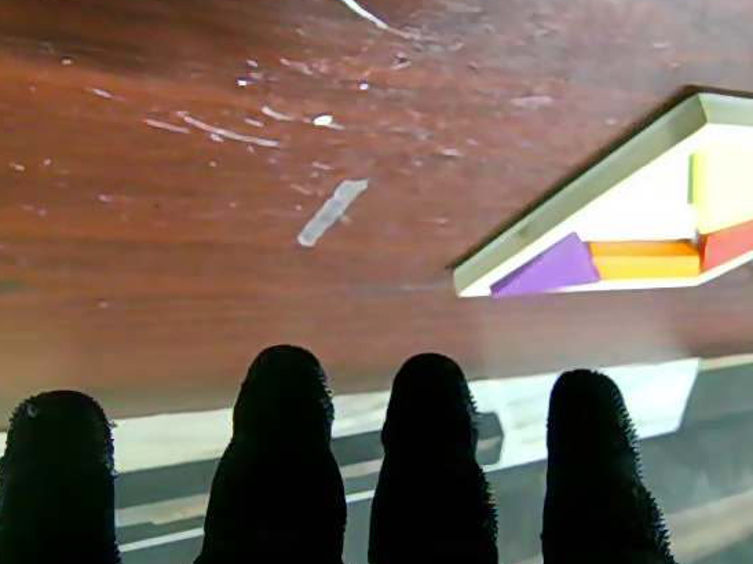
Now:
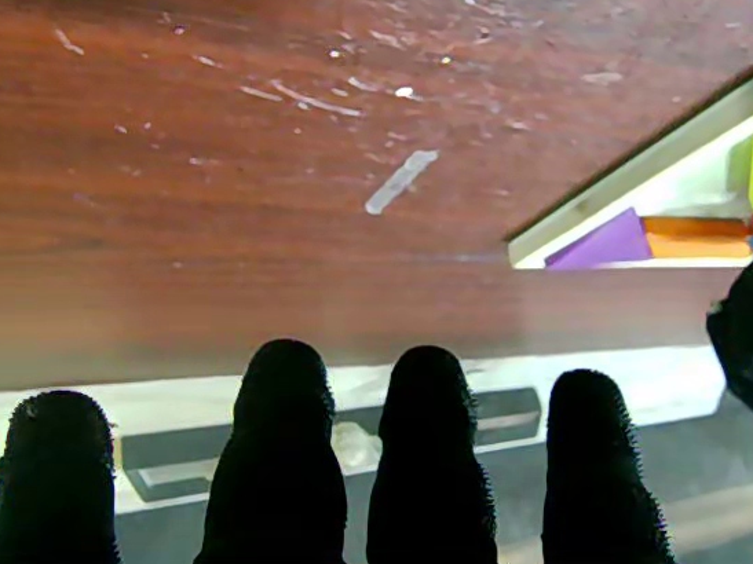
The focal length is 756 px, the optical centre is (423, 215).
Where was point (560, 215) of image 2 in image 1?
[503, 241]
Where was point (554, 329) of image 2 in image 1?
[509, 354]
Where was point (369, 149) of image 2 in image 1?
[293, 180]
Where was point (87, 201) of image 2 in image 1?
out of view
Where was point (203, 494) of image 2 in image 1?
[150, 540]
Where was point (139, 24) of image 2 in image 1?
[21, 55]
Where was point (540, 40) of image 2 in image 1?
[462, 64]
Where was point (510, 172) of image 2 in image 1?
[446, 200]
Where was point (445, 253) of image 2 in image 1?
[388, 283]
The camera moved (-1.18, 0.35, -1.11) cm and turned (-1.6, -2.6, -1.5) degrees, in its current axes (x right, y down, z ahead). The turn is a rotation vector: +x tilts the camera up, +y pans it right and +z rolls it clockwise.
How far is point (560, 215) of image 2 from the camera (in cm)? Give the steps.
Match in image 1: (503, 241)
Lens distortion: small
Corrected for the turn = (503, 241) rotated by (1.6, 2.6, 1.5) degrees = (537, 223)
Disparity in x = 537 − 560 = -23 px
Pixels from centre = 537 − 423 = 114 px
Depth = (focal length × move right − pixels from centre × move ahead) / disparity = (756 × (-1.18) − 114 × (-1.11)) / (-23) = (-892.08 − (-126.54)) / (-23) = -765.54 / (-23) = 33.3 cm
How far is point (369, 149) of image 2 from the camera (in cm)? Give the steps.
Match in image 1: (293, 180)
Lens distortion: small
Corrected for the turn = (293, 180) rotated by (1.6, 2.6, 1.5) degrees = (329, 156)
Disparity in x = 329 − 369 = -40 px
Pixels from centre = 329 − 423 = -94 px
Depth = (focal length × move right − pixels from centre × move ahead) / disparity = (756 × (-1.18) − (-94) × (-1.11)) / (-40) = (-892.08 − 104.34) / (-40) = -996.42 / (-40) = 24.9 cm
